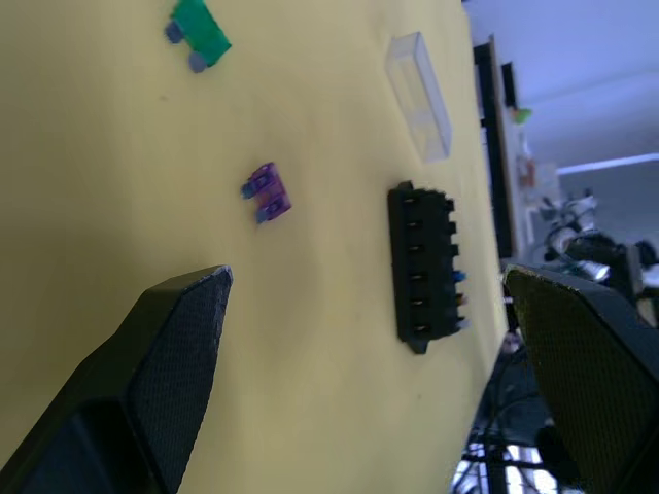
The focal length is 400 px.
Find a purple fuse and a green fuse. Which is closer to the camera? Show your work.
Purple fuse: at (264, 185), depth ≈ 14.0 cm
Green fuse: at (193, 25), depth ≈ 11.9 cm
Comparison: 11.9 < 14.0
Closer: green fuse
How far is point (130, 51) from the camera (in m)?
0.105
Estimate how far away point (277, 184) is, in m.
0.144
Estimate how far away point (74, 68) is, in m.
0.091
